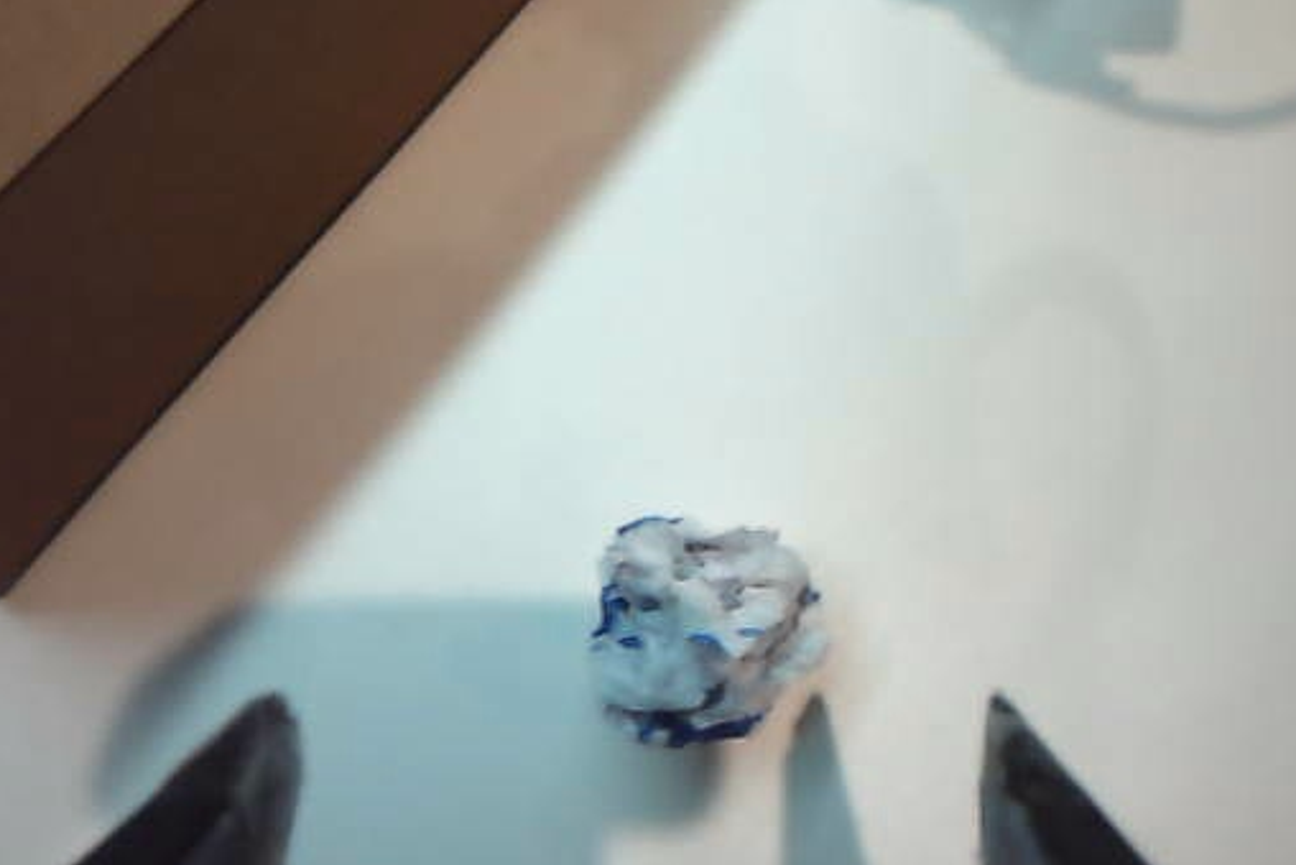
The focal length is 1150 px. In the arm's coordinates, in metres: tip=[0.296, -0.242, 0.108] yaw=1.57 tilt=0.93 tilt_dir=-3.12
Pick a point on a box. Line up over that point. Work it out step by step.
Box: at (159, 47)
Going straight down, the gripper lands at: (686, 770)
Gap right in the picture ~ -0.062 m
Gap up in the picture ~ 0.076 m
Picture right, in the arm's axes = (cos(yaw), sin(yaw)) = (cos(1.57), sin(1.57)) = (0.001, 1.000)
Picture up, in the arm's axes = (-sin(yaw), cos(yaw)) = (-1.000, 0.001)
Move = gap right * picture right + gap up * picture up = -0.062 * (0.001, 1.000) + 0.076 * (-1.000, 0.001) = (-0.076, -0.062) m
Target = tip + move = (0.296, -0.242) + (-0.076, -0.062) = (0.220, -0.304) m
Length of the move = sqrt((-0.076)**2 + (-0.062)**2) = 0.098 m
Lined up to begin with (within 0.02 m)? 0.098 >= 0.02, so no
